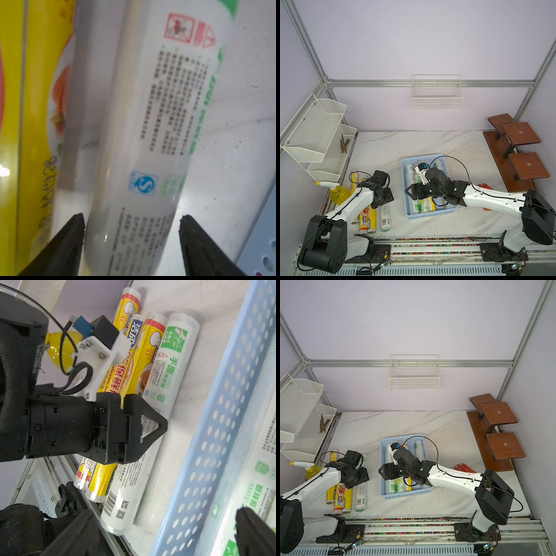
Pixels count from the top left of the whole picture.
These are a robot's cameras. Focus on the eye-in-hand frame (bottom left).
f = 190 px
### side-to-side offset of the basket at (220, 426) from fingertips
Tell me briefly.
For the basket at (220, 426): 5.4 cm to the right.

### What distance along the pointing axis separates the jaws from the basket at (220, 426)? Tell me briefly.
The basket at (220, 426): 10.4 cm.

